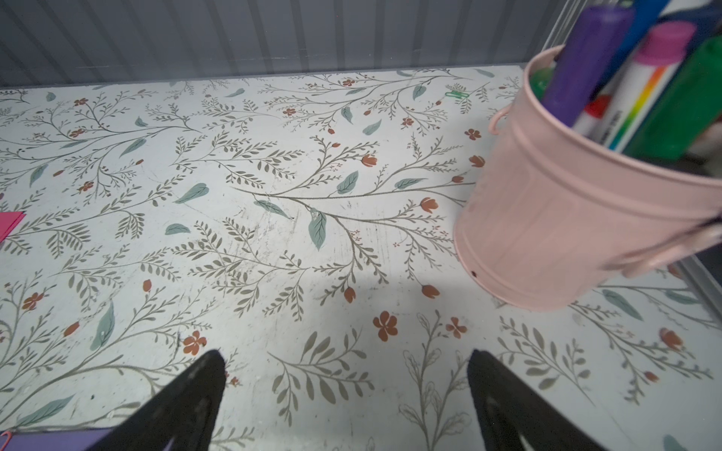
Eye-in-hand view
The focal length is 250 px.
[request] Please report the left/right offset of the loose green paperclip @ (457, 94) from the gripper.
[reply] right 5.2 inches
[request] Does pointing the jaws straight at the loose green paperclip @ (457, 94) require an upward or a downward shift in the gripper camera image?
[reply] up
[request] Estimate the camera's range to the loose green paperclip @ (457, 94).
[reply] 12.5 inches
